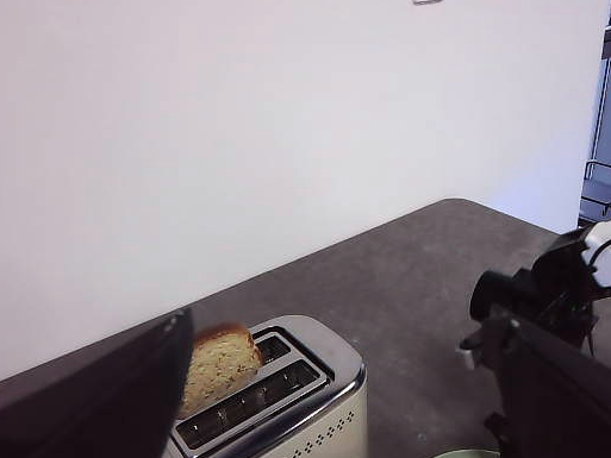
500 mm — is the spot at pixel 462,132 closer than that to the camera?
no

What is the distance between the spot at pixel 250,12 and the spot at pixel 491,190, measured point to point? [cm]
About 80.9 cm, straight-line.

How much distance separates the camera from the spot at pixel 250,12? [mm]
Looks like 860 mm.

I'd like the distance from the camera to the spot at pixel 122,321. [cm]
Estimated at 93.6 cm.

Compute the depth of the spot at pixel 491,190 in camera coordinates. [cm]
I'd say 137.9 cm.

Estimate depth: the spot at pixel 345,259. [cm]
Around 108.0 cm.

